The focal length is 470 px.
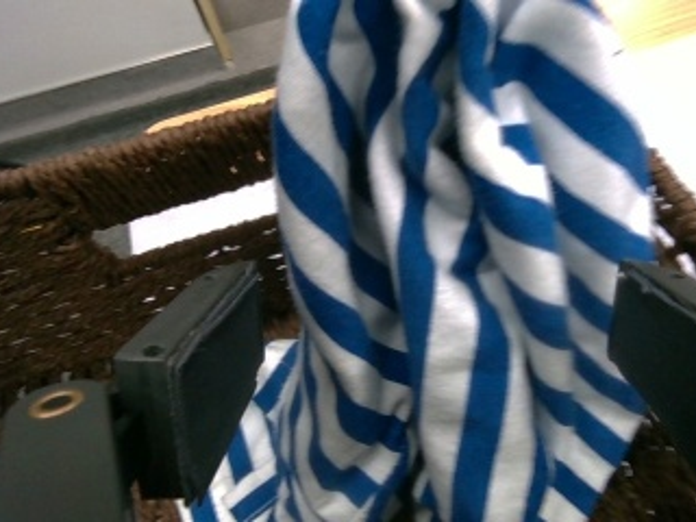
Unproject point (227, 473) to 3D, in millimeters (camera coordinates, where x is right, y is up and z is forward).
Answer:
(-49, -87, 197)

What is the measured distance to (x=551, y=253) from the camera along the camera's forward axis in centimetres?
9.4

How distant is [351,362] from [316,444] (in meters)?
0.032

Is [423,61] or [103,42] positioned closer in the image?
[423,61]

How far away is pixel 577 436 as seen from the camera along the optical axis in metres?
0.144

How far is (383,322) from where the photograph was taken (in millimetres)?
114

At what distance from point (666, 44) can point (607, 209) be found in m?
0.298

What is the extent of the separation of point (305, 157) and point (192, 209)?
21.8cm

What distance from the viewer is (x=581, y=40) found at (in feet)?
0.278

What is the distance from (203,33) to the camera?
1.244 metres

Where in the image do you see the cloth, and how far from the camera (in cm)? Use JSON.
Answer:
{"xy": [446, 229], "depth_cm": 9.9}

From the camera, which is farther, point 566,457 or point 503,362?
point 566,457

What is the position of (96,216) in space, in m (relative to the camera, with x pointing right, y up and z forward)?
(-0.081, 0.014, 0.159)

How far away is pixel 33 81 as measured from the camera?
122.1cm

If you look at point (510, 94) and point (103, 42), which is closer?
point (510, 94)

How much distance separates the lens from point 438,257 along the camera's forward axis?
99 millimetres

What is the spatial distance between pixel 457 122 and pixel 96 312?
0.174 metres

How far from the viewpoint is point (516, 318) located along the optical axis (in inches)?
3.94
